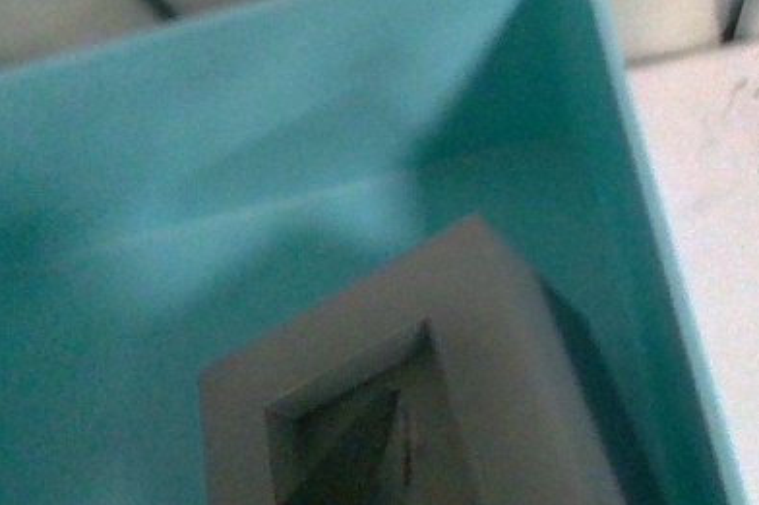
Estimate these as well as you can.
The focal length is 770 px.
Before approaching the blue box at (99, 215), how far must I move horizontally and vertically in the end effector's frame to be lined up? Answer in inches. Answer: The gripper should go 6.7 inches left and 3.3 inches down.
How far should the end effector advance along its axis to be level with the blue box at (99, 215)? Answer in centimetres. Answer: 19.5 centimetres or so.
